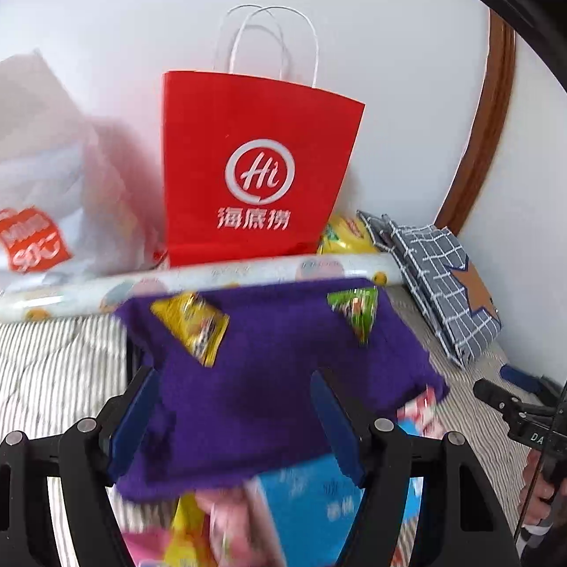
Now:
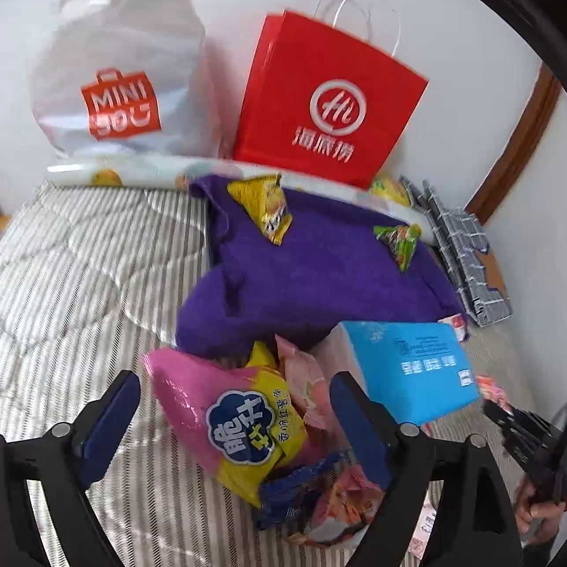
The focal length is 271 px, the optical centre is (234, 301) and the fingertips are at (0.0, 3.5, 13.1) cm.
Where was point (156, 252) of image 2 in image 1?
[93, 398]
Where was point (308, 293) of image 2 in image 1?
[248, 415]
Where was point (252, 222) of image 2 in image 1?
[180, 345]
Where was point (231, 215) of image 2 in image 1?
[158, 342]
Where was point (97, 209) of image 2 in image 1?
[39, 350]
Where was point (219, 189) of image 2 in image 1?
[142, 314]
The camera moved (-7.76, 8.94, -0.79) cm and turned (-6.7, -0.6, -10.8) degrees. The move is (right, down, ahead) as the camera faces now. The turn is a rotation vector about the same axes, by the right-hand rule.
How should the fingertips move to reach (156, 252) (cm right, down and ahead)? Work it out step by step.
In image 1: (93, 398)
Lens distortion: too large to triangulate
Estimated depth ≈ 24.9 cm
Right of the camera ≈ -7.4 cm
Down from the camera ≈ -4.6 cm
Offset = (right, down, depth) - fingertips = (-7.4, -4.6, 24.9) - (0.0, 3.5, 13.1) = (-7.4, -8.1, 11.8) cm
Would the fingertips close on that exact spot? no
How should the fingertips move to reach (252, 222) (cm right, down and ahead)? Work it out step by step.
In image 1: (180, 345)
Lens distortion: small
Corrected for the turn = (180, 345) rotated by (6.7, 0.6, 10.8) degrees = (179, 303)
Disparity in y = 303 - 222 = 81 px
Pixels from centre = 303 - 301 = 2 px
Depth = (focal length * move down - pixels from centre * move ahead) / disparity = (271 * 8.94 - 2 * (-0.79)) / 81 = (2422.74 - (-1.58)) / 81 = 2424.32 / 81 = 29.9 cm
Right of the camera ≈ 2.0 cm
Down from the camera ≈ -9.0 cm
Offset = (right, down, depth) - fingertips = (2.0, -9.0, 29.9) - (0.0, 3.5, 13.1) = (2.0, -12.5, 16.8) cm
Would the fingertips close on that exact spot? no
